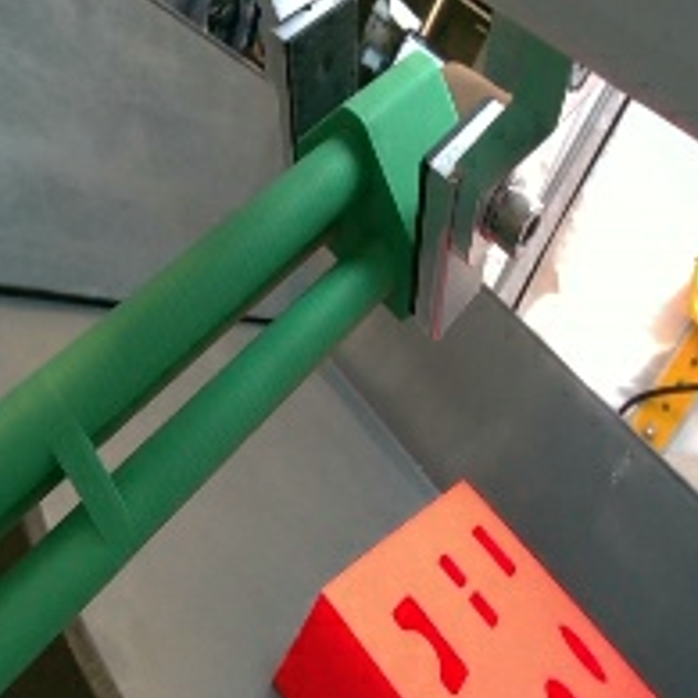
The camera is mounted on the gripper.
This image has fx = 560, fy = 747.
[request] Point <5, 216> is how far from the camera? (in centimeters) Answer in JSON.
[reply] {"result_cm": 34.9}
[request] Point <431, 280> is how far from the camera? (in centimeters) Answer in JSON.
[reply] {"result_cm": 11.6}
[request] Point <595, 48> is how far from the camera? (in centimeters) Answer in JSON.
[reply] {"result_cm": 6.7}
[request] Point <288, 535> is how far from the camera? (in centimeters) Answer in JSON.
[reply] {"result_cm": 36.1}
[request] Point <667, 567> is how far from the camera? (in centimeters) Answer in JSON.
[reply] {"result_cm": 46.8}
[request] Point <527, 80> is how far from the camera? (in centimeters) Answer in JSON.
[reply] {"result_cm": 10.4}
